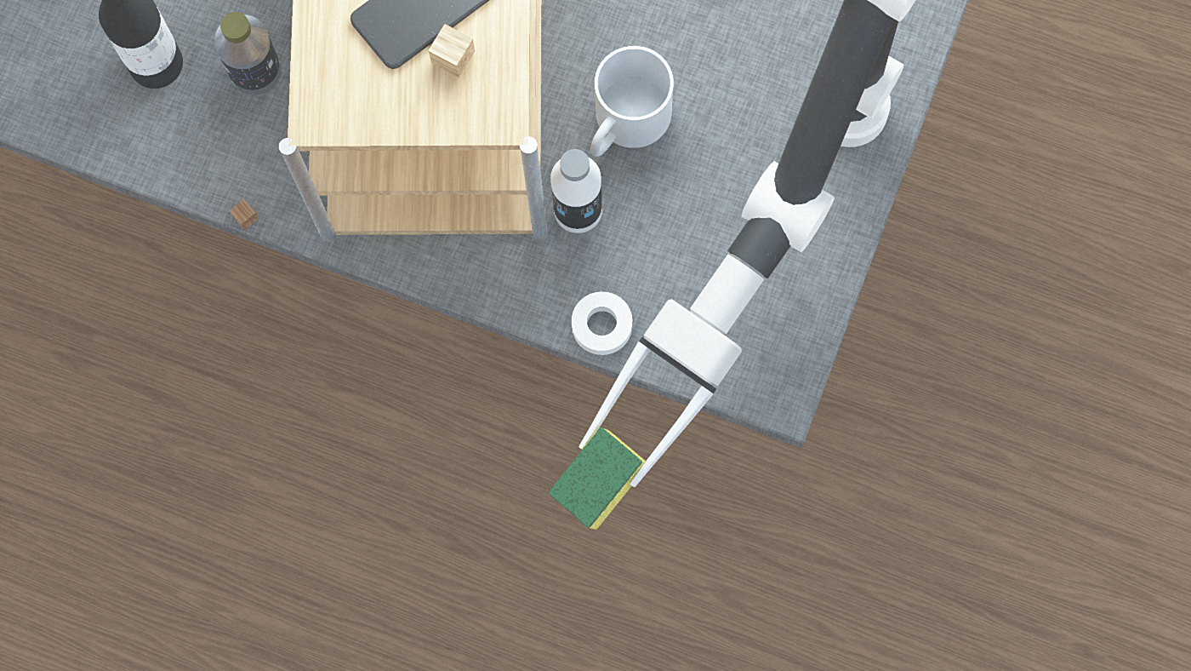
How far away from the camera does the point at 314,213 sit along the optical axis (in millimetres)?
2176

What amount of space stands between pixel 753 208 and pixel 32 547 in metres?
1.36

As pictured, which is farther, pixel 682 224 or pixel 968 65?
pixel 968 65

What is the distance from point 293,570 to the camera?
116.22 inches

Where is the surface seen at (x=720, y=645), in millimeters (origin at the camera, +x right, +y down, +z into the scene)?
(172, 427, 2917)

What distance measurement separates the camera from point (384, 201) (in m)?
2.27

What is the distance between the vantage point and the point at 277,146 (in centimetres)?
230.2

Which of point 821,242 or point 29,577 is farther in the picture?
point 29,577

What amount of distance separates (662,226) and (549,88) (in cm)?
20.0

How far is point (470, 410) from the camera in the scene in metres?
3.01

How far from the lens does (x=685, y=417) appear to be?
6.859 feet

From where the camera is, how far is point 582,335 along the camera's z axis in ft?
7.30

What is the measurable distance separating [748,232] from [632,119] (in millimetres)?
208

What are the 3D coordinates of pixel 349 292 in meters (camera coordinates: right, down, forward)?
(-0.355, -0.062, 3.052)

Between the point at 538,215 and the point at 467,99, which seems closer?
the point at 467,99

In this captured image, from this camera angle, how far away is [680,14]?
233.4cm

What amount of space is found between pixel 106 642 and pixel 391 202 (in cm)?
98.4
